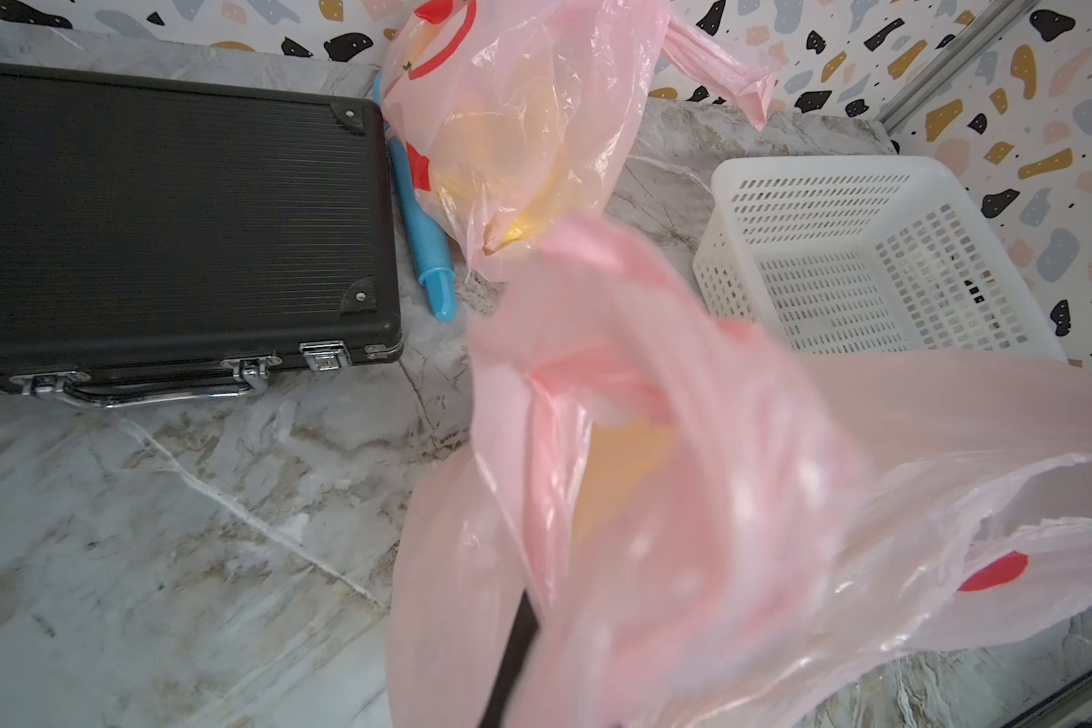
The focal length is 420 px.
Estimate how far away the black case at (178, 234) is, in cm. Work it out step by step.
True size ≈ 21.5 cm
Endpoints: (178, 82), (178, 398)
Size in pixels = 398 − 82 = 316 px
Depth = focal length × true size / size in pixels = 420 × 21.5 / 316 = 28.6 cm
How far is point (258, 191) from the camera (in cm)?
29.8
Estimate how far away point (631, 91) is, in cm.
30.1
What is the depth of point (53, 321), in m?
0.240
